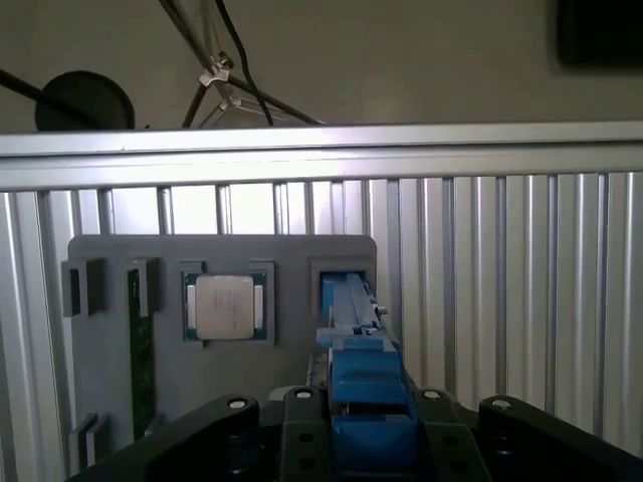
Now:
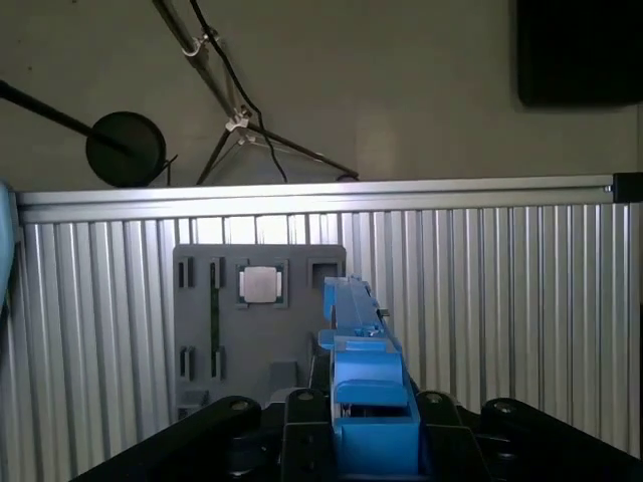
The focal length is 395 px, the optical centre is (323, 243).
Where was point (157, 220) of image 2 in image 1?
[40, 192]
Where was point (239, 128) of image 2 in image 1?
[218, 82]
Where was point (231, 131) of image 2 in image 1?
[207, 86]
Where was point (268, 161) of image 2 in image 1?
hidden
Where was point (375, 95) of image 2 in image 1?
[386, 54]
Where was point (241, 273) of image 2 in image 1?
[190, 288]
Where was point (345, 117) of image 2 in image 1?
[350, 80]
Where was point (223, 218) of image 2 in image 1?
[162, 188]
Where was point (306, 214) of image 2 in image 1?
[308, 182]
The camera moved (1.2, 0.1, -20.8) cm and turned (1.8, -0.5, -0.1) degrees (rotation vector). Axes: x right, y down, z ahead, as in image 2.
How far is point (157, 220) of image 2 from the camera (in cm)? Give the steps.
In image 1: (40, 192)
Lens distortion: small
Without the rotation = (40, 192) rotated by (-1.8, 0.5, 0.1) degrees = (46, 204)
Parallax in x = 46 − 157 = -111 px
Pixels from centre = 46 − 323 = -277 px
Depth = (focal length × move right − pixels from centre × move ahead) / parallax = (395 × 1.2 − (-277) × (-20.8)) / (-111) = (474 − 5761.6) / (-111) = -5287.6 / (-111) = 47.6 cm
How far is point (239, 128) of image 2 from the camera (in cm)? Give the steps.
In image 1: (218, 82)
Lens distortion: small
Without the rotation = (218, 82) rotated by (-1.8, 0.5, 0.1) degrees = (223, 96)
Parallax in y = 96 − 128 = -32 px
Pixels from centre = 96 − 243 = -147 px
Depth = (focal length × move down − pixels from centre × move ahead) / parallax = (395 × 0.1 − (-147) × (-20.8)) / (-32) = (39.5 − 3057.6) / (-32) = -3018.1 / (-32) = 94.3 cm
